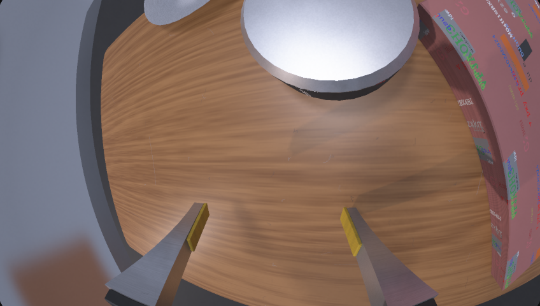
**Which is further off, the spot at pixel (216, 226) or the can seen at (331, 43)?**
Probably the spot at pixel (216, 226).

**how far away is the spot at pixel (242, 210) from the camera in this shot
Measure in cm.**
Roughly 13.2 centimetres.

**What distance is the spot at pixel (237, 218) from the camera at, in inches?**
Looks like 5.3 inches.

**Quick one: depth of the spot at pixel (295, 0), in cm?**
Looks like 6.5 centimetres.

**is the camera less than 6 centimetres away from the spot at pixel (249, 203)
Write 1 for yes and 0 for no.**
0

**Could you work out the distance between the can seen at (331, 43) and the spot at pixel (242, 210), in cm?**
I'd say 11.7 centimetres.

